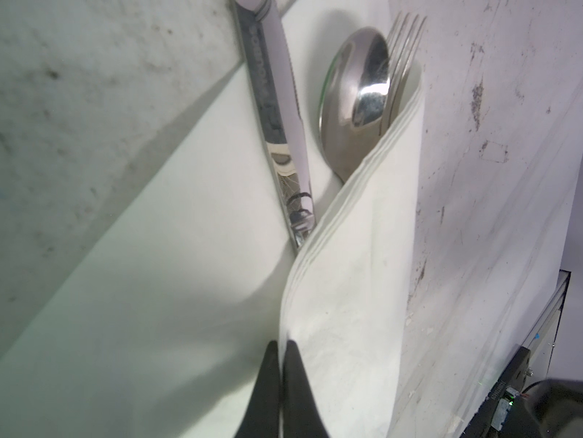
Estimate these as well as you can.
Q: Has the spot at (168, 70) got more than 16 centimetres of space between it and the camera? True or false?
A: False.
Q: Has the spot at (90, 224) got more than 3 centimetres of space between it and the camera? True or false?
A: True.
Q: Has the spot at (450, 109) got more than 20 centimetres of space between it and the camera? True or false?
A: False.
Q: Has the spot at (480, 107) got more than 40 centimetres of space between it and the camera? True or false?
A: False.
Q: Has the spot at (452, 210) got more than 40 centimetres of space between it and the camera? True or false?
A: False.
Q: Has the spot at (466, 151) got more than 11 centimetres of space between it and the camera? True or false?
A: True.
